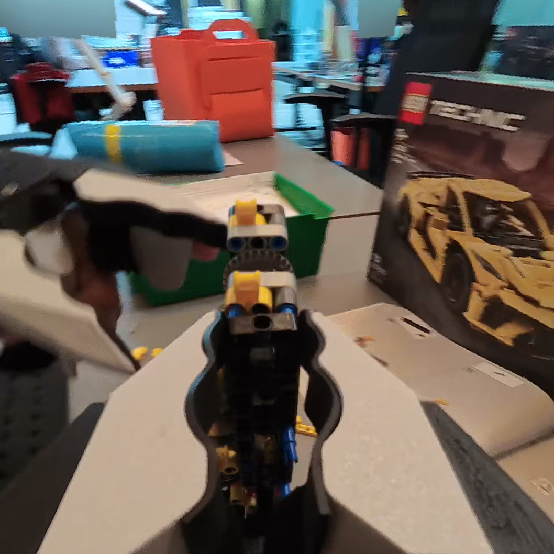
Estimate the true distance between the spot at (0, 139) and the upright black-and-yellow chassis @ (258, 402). 1803 mm.
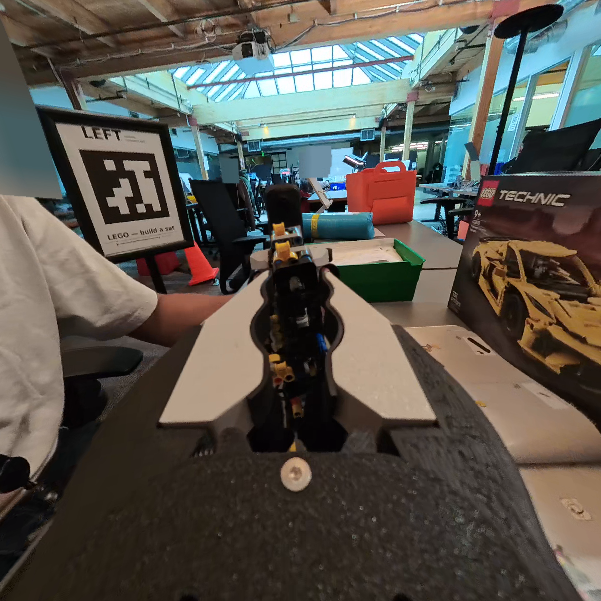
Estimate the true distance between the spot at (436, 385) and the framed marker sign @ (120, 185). 747 mm.
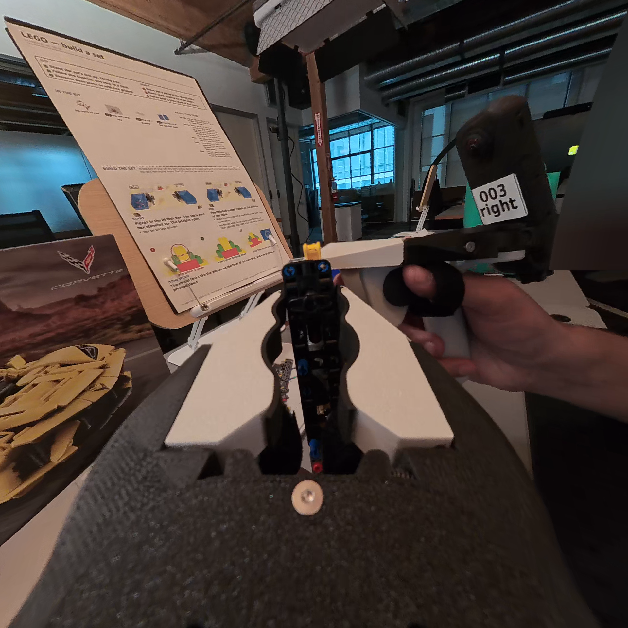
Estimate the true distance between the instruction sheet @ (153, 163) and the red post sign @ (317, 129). 4568 mm.
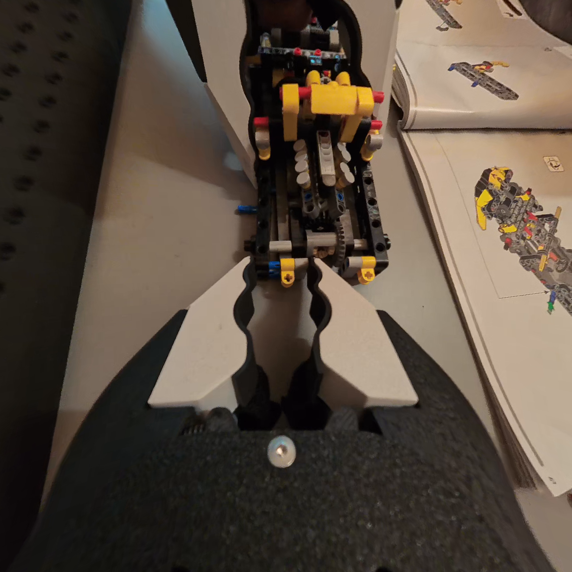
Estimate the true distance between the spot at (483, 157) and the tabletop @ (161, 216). 266 mm.
